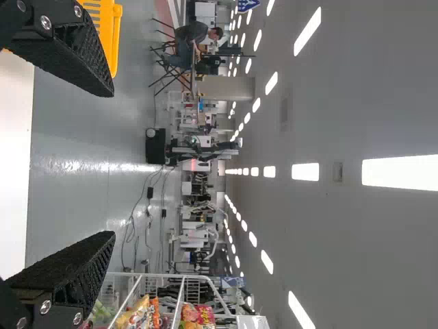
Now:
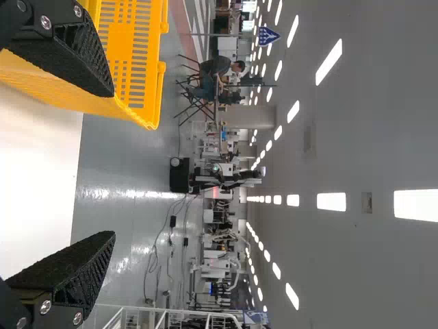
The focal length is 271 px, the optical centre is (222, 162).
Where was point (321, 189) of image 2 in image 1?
[297, 160]
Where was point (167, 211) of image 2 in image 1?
[143, 182]
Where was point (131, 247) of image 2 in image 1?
[107, 218]
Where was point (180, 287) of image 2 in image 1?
[159, 256]
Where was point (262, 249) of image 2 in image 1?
[240, 220]
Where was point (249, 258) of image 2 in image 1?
[227, 229]
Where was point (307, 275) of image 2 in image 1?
[281, 242]
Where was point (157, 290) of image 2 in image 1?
[135, 259]
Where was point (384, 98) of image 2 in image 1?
[359, 69]
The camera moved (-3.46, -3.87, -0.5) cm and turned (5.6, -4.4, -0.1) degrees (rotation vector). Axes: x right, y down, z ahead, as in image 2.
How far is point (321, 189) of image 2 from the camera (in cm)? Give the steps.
Same point in image 1: (297, 160)
Lens distortion: small
Without the rotation = (297, 160) rotated by (-5.6, 4.4, 0.1) degrees = (320, 187)
Disparity in y = 187 - 189 = -2 px, too small to triangulate
Estimated depth: about 485.1 cm
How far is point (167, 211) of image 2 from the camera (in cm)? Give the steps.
Same point in image 1: (143, 182)
Lens distortion: small
Without the rotation = (143, 182) rotated by (-5.6, 4.4, 0.1) degrees = (164, 208)
Disparity in x = 164 - 167 = -3 px, too small to triangulate
Estimated depth: about 439.9 cm
